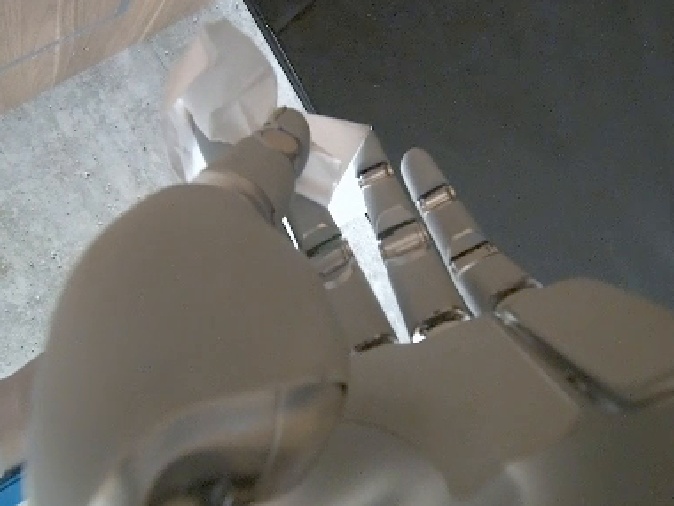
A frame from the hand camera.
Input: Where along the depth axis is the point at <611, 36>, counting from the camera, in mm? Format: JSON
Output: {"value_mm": 410}
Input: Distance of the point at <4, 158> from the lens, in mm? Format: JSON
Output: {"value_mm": 642}
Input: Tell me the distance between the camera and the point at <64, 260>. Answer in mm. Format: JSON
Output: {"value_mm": 716}
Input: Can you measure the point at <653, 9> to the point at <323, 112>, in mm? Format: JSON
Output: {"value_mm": 575}
